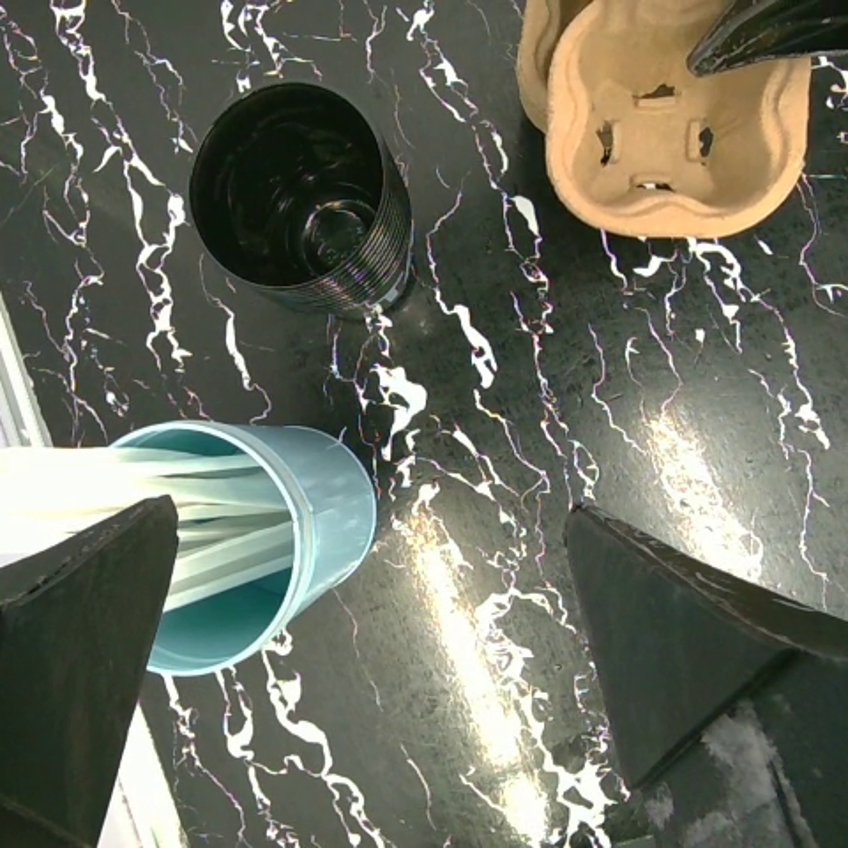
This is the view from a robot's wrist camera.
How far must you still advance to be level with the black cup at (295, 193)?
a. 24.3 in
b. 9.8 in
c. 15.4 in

b

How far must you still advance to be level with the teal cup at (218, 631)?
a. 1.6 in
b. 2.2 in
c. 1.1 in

b

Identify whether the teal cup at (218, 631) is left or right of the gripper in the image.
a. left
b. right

a

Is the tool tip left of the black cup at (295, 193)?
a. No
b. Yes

a

